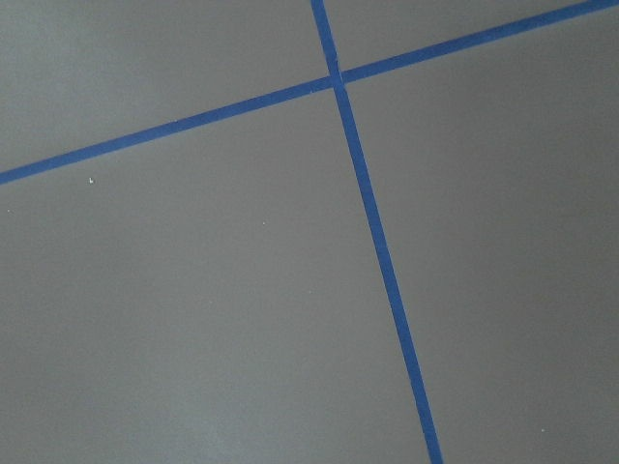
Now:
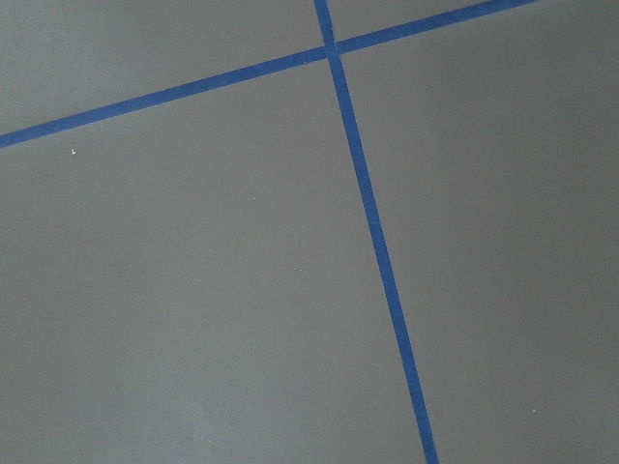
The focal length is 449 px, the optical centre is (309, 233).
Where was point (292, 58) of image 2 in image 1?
[298, 88]
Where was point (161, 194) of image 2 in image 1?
[174, 221]
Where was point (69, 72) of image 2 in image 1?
[86, 105]
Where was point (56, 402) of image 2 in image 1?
[77, 420]
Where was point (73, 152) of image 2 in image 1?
[91, 181]
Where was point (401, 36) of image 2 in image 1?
[405, 64]
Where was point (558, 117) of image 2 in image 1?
[562, 140]
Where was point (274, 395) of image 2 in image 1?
[284, 415]
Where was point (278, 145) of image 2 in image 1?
[285, 172]
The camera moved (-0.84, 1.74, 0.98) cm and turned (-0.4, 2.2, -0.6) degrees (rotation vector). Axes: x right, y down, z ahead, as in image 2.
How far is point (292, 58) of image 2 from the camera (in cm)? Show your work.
In image 1: (298, 88)
Lens distortion: small
Without the rotation = (298, 88) rotated by (0.4, -2.2, 0.6) degrees = (282, 84)
Shift in y = 84 - 58 = 26 px
Pixels from centre = 84 - 233 = -149 px
Depth = (focal length * move down - pixels from centre * move ahead) / shift = (449 * 1.74 - (-149) * 0.98) / 26 = (781.26 - (-146.02)) / 26 = 927.28 / 26 = 35.7 cm
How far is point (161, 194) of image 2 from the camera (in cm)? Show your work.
In image 1: (174, 221)
Lens distortion: small
Without the rotation = (174, 221) rotated by (0.4, -2.2, 0.6) degrees = (155, 216)
Shift in y = 216 - 194 = 22 px
Pixels from centre = 216 - 233 = -17 px
Depth = (focal length * move down - pixels from centre * move ahead) / shift = (449 * 1.74 - (-17) * 0.98) / 22 = (781.26 - (-16.66)) / 22 = 797.92 / 22 = 36.3 cm
